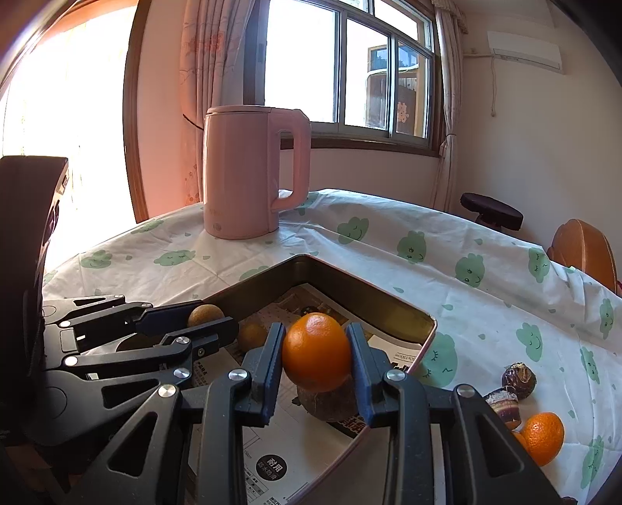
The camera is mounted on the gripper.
Of the pair the surface at (413,247) and the surface at (381,94), the one farther out is the surface at (381,94).
The photo places the surface at (468,215) at a depth of 1.894 m.
From the camera's viewpoint, the closer of the surface at (264,309) and the surface at (343,259) is the surface at (264,309).
The Euclidean distance from the surface at (413,247) to the surface at (343,259) measures 0.107 m.
Seen from the camera, the surface at (429,285) lies at a depth of 0.273 m.
